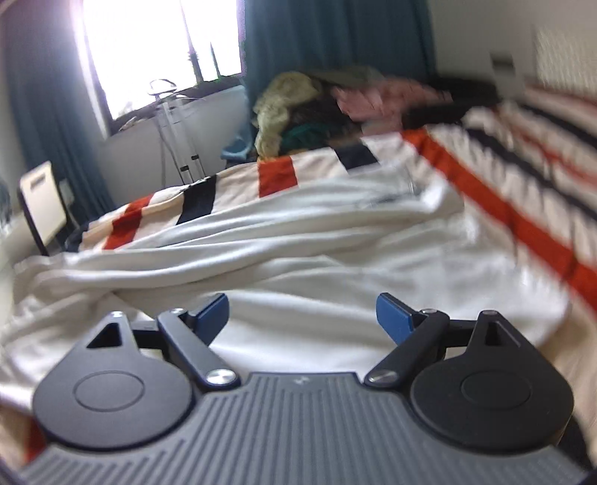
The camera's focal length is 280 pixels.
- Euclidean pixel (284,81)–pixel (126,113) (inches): 47.3
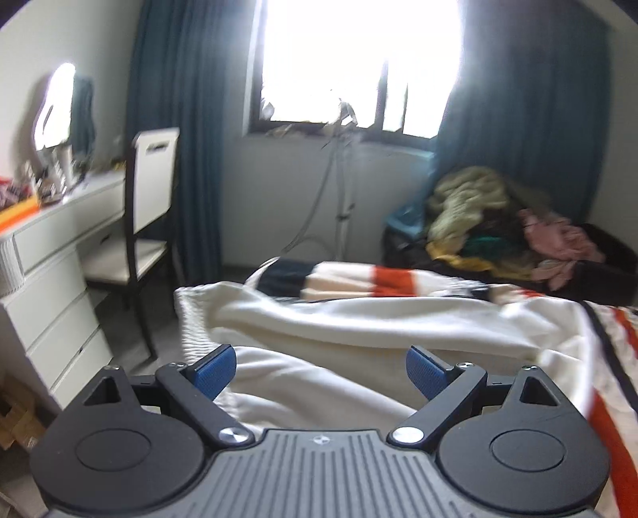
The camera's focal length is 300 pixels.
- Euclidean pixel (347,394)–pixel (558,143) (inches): 83.0
